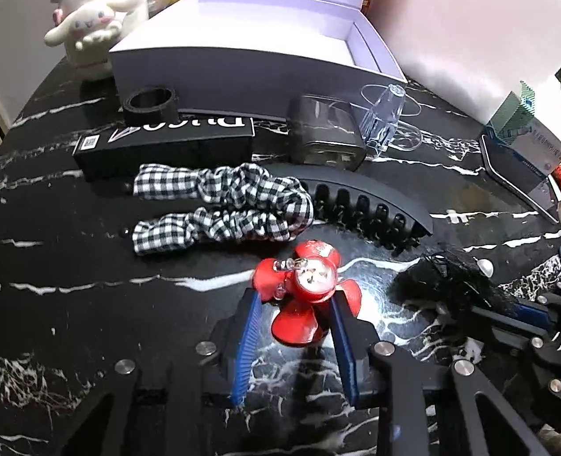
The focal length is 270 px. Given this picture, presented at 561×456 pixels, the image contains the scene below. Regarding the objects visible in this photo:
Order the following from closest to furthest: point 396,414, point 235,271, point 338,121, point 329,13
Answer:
point 396,414 → point 235,271 → point 338,121 → point 329,13

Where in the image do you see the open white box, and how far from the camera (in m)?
[249, 47], 0.149 m

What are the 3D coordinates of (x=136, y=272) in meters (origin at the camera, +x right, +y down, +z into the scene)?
(-0.077, 0.024, 0.128)

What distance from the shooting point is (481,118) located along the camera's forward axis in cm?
26.9

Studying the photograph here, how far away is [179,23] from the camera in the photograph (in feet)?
0.770

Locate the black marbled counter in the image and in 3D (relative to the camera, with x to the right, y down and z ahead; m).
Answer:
[72,282], at (-0.118, 0.031, 0.118)

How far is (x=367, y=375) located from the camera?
0.071 meters

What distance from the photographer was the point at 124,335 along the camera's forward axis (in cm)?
11.1

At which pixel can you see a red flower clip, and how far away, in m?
(309, 295), 0.111 m

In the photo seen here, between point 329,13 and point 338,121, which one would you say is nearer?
point 338,121

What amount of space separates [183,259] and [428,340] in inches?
5.67

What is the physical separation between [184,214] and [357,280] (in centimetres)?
9.9

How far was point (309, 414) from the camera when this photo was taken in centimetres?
10.6

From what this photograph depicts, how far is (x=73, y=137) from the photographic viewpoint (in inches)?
6.64

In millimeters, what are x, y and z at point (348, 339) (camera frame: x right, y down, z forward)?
(23, 38, 86)

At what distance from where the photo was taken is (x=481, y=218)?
7.23 inches

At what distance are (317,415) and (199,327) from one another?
0.232 ft

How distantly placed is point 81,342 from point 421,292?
19.3 cm

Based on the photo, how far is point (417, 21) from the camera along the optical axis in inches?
9.40

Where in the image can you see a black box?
[165, 145]

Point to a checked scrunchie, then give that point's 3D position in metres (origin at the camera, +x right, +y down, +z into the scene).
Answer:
(223,202), at (-0.028, -0.012, 0.130)

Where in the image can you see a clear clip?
(384, 118)

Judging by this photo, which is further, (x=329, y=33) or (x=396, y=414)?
(x=329, y=33)
